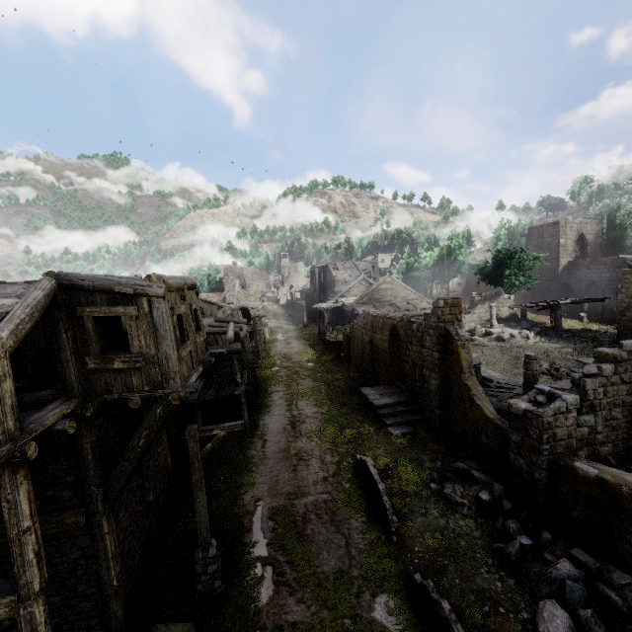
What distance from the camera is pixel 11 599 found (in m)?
5.61

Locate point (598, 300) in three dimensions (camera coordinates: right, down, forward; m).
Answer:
(24.50, -1.33, 27.36)

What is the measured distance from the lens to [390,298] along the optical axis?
35.2m

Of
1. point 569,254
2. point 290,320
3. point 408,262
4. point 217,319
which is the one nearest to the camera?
point 217,319

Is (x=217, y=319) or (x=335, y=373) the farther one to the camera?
(x=335, y=373)

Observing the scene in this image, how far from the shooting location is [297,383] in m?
24.4

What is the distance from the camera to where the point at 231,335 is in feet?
58.4

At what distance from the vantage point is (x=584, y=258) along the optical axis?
36188 millimetres

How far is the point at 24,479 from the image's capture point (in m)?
5.71

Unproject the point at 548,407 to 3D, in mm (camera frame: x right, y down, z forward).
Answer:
(7325, 2877, 9953)

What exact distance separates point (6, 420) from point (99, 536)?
173 inches

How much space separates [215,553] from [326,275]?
51032mm

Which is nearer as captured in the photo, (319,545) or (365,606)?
(365,606)

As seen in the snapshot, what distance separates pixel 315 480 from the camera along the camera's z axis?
12938 mm

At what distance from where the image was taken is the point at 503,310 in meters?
33.0

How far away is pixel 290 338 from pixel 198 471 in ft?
122

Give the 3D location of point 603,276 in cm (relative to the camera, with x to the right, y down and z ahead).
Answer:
(2915, -405, 3200)

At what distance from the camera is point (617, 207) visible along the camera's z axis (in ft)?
115

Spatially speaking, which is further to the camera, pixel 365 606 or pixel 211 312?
pixel 211 312

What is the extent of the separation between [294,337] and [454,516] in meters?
36.5

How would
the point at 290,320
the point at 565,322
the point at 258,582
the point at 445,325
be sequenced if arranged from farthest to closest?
the point at 290,320, the point at 565,322, the point at 445,325, the point at 258,582

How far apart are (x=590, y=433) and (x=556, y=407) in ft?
7.97

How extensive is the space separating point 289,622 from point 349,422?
10.3 metres
